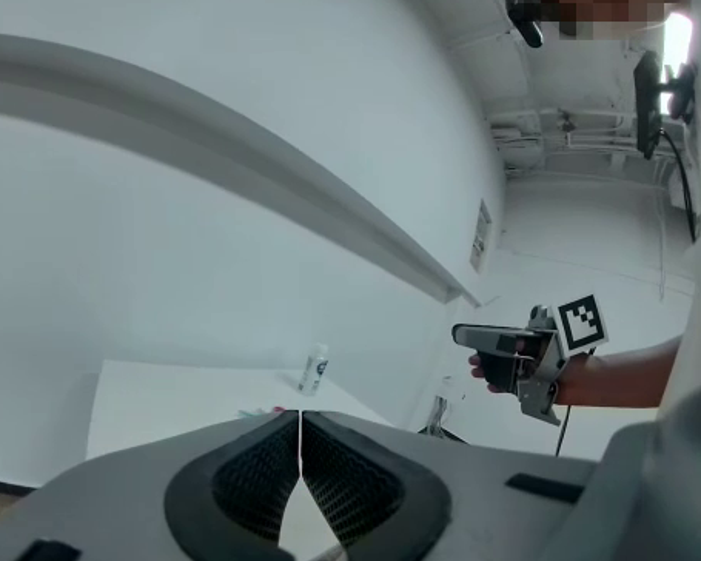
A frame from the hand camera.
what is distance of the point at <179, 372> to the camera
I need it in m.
0.53 m.

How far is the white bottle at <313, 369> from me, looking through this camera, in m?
0.71 m.

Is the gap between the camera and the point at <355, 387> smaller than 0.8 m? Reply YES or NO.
NO.

